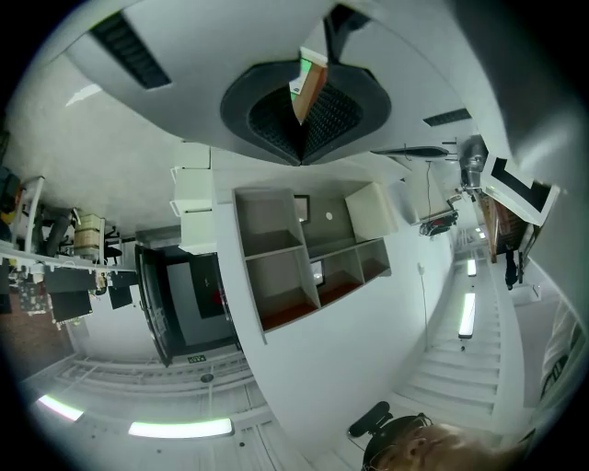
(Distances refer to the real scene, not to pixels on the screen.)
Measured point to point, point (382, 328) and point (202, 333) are 385 centimeters apart.
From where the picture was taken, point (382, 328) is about 84 centimeters away.
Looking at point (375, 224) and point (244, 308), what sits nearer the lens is point (244, 308).
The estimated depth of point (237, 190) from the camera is 53 centimeters.
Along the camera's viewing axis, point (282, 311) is 59 centimeters out.
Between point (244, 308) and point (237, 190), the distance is 50 centimeters.
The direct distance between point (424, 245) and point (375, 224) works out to 152 centimeters.
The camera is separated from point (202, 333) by 261 centimeters.
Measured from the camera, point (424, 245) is 150 centimeters away.
